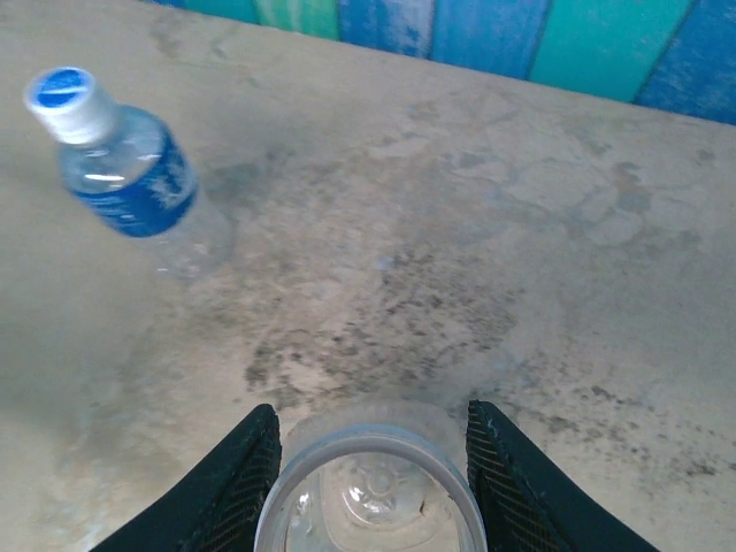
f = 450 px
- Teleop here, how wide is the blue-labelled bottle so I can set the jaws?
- ~6 cm
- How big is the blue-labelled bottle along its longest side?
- ~16 cm
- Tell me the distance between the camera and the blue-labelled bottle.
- ~24 cm
